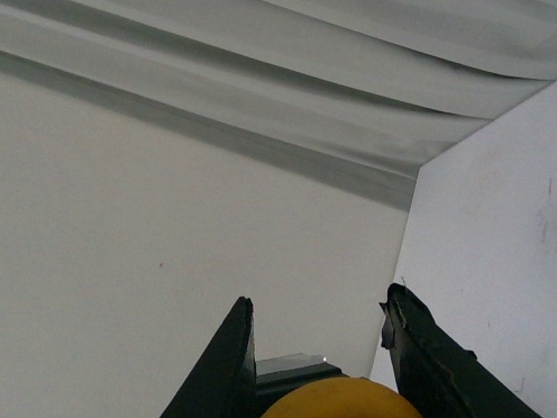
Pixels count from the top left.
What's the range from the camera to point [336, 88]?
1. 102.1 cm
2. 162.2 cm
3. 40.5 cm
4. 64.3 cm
4
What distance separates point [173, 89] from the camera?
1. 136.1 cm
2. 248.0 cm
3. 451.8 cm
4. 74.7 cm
4
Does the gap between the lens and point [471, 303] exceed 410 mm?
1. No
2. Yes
2
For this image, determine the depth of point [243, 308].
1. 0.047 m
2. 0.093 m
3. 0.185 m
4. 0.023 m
2
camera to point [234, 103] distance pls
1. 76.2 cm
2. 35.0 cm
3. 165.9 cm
1
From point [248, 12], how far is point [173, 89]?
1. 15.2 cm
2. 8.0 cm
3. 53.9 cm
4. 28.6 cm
4
